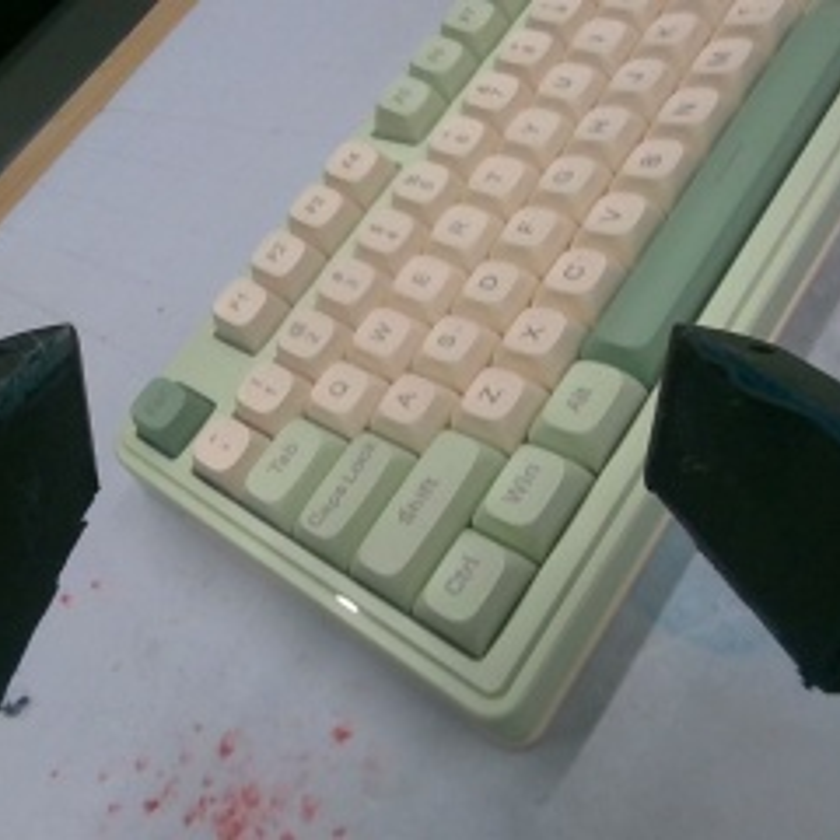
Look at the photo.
In the camera view, does sliding the Ctrl key at (x=484, y=572) away from the green spacebar mean moving it right or left?
left
Does a tool sliding straight from the Ctrl key at (x=484, y=572) to the green spacebar move toward the image's left edge?
no
Sorting the Ctrl key at (x=484, y=572) and the green spacebar by pixel row counted from the top, smallest first, which ends up first in the list: the Ctrl key at (x=484, y=572) or the green spacebar?
the green spacebar
